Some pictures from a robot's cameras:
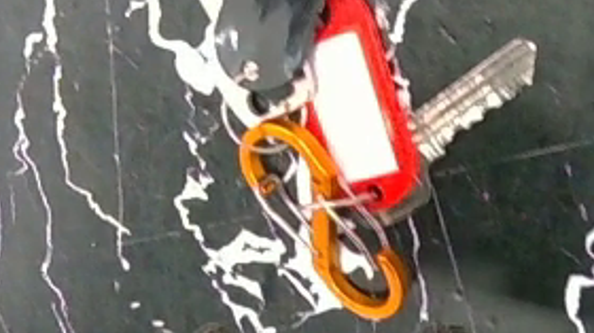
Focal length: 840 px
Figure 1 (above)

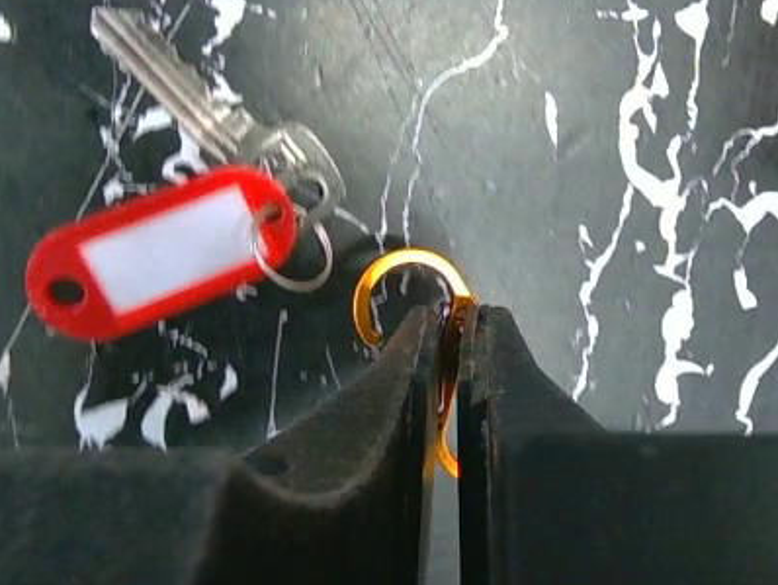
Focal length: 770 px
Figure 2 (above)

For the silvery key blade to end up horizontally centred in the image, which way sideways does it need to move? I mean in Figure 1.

left

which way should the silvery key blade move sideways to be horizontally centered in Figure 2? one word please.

right

